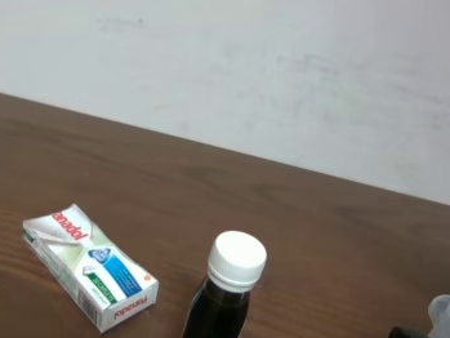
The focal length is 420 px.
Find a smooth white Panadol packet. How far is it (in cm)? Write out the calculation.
Location: (110, 285)
Edges: (62, 285), (111, 243)
Size in the image = √((111 − 62)² + (285 − 243)²) = 65 px
Real size ≈ 4.8 cm
Depth = focal length × real size ÷ size in the image = 420 × 4.8 ÷ 65 = 31.0 cm
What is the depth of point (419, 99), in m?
0.536
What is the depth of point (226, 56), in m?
0.547
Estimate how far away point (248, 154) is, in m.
0.612
